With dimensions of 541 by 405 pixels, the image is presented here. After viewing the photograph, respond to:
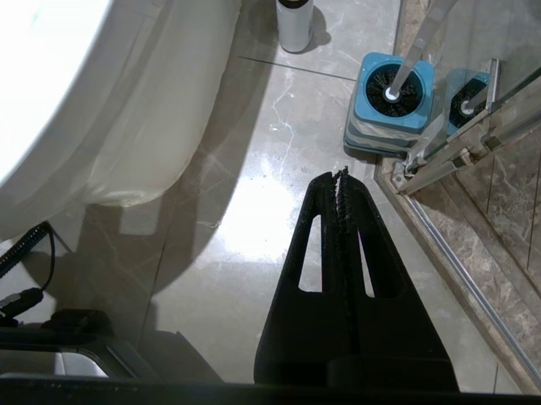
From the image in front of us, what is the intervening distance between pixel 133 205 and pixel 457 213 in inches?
22.01

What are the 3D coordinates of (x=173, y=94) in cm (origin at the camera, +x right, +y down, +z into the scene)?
(-13.7, -15.4, 53.0)

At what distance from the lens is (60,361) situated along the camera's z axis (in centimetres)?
39.2

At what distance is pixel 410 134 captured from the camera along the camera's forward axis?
0.491m

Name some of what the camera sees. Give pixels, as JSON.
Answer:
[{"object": "glass shower partition", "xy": [530, 113]}]

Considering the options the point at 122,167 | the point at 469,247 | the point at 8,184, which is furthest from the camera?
the point at 469,247

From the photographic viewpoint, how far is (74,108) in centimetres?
27.0

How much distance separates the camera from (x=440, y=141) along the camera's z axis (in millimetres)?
438

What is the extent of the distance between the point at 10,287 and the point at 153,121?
42.2 centimetres

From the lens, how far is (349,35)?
68.7 centimetres

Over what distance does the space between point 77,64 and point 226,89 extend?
44.1 cm

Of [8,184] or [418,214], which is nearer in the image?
[8,184]

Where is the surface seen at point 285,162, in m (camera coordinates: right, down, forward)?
(0.028, -0.073, 0.659)

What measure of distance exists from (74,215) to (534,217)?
0.808 m

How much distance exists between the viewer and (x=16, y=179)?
0.832 ft

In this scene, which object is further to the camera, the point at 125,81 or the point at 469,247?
the point at 469,247

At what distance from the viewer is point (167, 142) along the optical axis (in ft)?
1.879

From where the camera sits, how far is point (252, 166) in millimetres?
661
